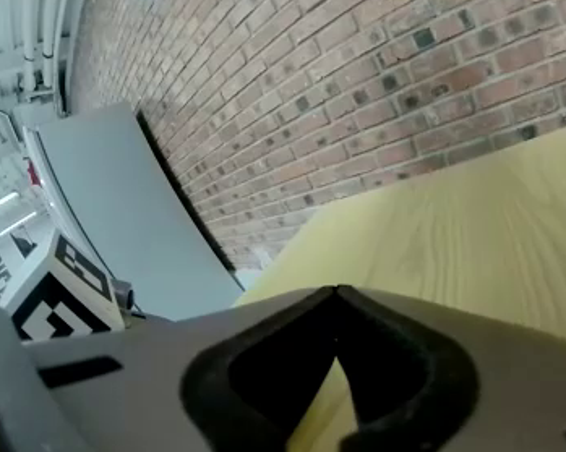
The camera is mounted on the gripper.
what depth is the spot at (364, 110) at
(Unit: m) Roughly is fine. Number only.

0.55

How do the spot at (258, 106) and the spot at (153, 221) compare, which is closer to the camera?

spot at (258, 106)

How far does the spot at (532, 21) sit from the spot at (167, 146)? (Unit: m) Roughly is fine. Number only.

1.51

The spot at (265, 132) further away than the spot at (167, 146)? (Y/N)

N

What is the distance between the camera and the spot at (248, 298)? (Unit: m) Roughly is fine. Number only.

0.38

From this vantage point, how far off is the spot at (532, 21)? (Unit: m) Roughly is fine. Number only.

0.20

